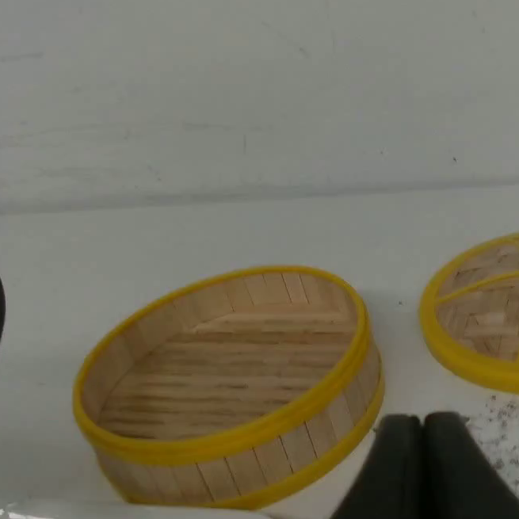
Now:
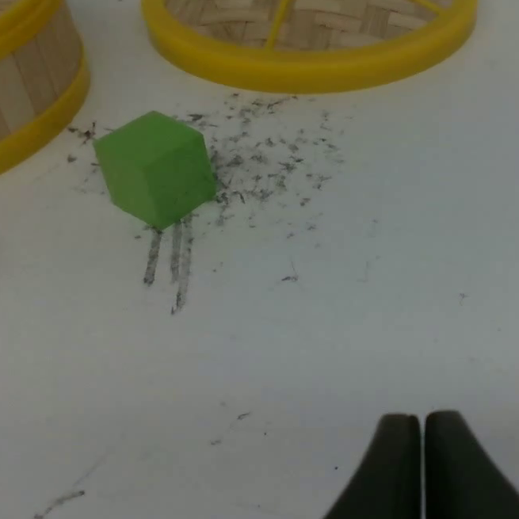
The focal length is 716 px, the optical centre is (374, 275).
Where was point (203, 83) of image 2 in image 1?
[467, 385]
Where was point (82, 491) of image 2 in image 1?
out of view
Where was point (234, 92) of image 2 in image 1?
[492, 394]
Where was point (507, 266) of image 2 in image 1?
out of view
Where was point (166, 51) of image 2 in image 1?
[439, 357]
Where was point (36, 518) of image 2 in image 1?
out of view
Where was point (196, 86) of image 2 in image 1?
[463, 388]
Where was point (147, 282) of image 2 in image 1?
out of view
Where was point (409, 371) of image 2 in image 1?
out of view
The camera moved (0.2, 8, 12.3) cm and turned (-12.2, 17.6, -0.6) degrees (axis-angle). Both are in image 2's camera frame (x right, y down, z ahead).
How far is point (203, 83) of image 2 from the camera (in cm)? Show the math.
Match in image 1: (467, 385)
Lens distortion: small
Without the rotation = (467, 385) rotated by (12.2, -17.6, 0.6) degrees = (244, 230)
Disparity in y = 230 - 83 = 147 px
Pixels from centre = 230 - 275 = -45 px
Depth = (focal length * move down - pixels from centre * move ahead) / disparity = (716 * 8 - (-45) * 12.3) / 147 = (5728 - (-553.5)) / 147 = 6281.5 / 147 = 42.7 cm
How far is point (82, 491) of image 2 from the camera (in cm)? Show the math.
Match in image 1: out of view, so can't triangulate
Depth by eye ~ 23.1 cm
